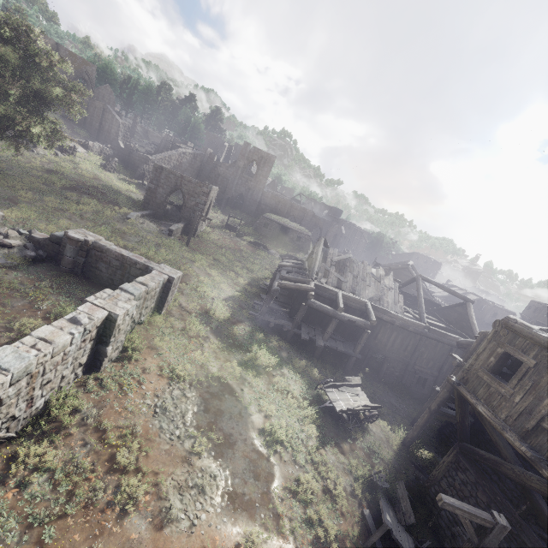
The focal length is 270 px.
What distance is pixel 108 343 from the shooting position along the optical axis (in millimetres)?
9727

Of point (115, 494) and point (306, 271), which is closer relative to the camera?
point (115, 494)

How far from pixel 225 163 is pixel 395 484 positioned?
46873 mm

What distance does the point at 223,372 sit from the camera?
13164 millimetres

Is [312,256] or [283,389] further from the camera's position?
[312,256]

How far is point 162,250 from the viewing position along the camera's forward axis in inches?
808

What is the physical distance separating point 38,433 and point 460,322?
1099 inches

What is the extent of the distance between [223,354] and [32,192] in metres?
19.3

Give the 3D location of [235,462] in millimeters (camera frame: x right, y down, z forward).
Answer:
(-1331, 6595, 9570)

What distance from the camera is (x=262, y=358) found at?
591 inches

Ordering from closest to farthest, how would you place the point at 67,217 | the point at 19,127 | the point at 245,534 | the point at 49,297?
1. the point at 245,534
2. the point at 49,297
3. the point at 19,127
4. the point at 67,217

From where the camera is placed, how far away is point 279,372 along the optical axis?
14891 millimetres

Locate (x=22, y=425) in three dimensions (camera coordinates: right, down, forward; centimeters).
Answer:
(-675, 406, 736)

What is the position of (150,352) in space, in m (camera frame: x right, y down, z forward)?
(-5.49, 3.48, 12.16)

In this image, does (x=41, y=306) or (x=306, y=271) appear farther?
(x=306, y=271)

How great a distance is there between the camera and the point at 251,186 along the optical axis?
4822 cm

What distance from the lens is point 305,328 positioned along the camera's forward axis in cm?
1948

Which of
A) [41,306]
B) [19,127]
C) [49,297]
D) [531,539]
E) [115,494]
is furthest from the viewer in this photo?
[19,127]

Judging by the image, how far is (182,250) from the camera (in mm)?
22469

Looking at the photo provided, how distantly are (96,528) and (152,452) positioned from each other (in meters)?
2.09

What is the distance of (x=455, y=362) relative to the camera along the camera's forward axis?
513 inches

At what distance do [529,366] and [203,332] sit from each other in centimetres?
1340

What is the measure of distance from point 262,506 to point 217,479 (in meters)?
1.66
